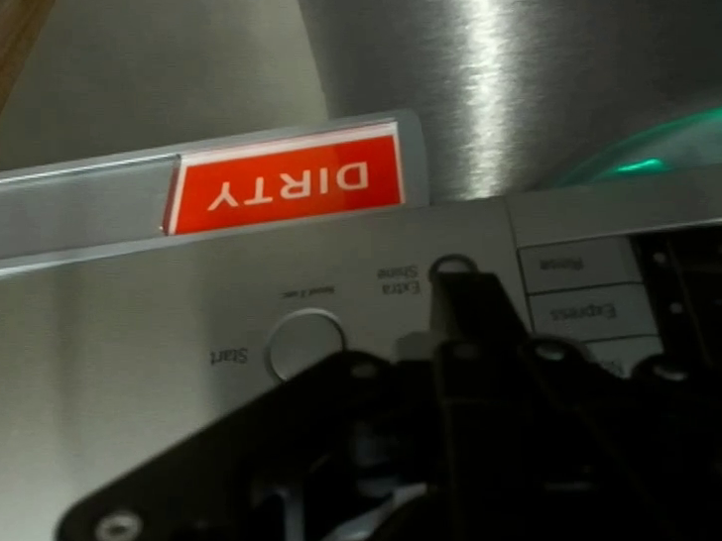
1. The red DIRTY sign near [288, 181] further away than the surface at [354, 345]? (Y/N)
Y
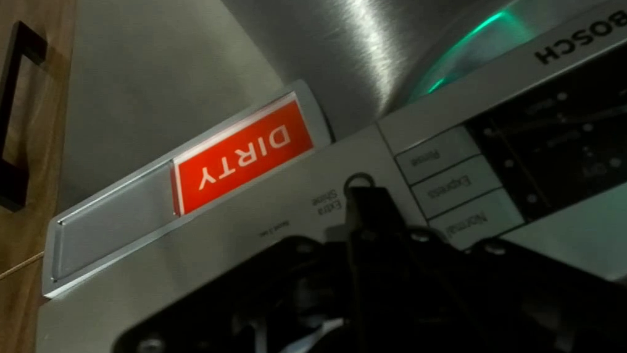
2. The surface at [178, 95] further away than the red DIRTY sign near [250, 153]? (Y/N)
Y
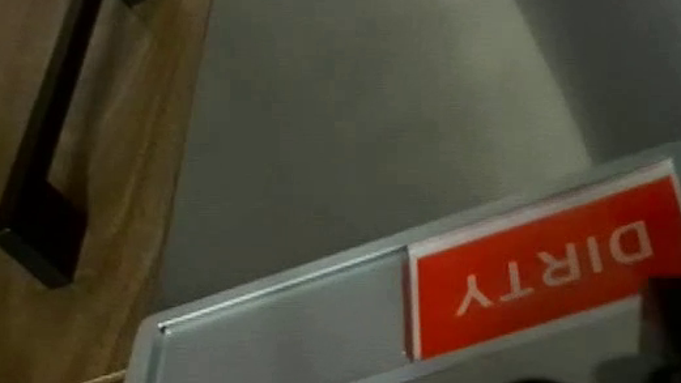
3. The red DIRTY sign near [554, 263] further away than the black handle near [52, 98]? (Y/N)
N
